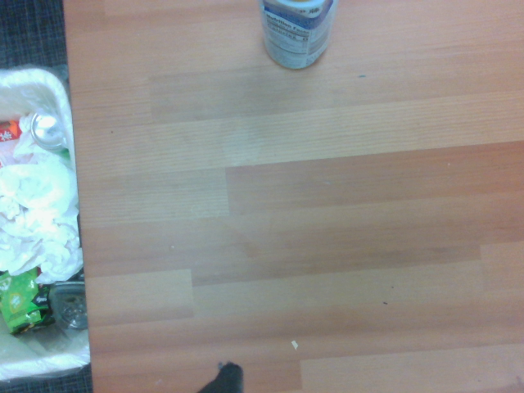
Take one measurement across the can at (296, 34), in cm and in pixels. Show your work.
Physical size ~ 5.0 cm
Endpoints: (264, 34), (329, 34)
Size in pixels = 329 - 264 = 65 px
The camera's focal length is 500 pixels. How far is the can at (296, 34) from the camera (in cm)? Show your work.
Distance = focal length * physical size / size in pixels = 500 * 5.0 / 65 = 38.5 cm
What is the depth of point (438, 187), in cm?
43.7
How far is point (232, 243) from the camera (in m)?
0.44
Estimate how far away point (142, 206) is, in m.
0.44
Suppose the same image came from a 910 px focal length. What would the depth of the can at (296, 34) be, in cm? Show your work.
Distance = focal length * physical size / size in pixels = 910 * 5.0 / 65 = 70.0 cm
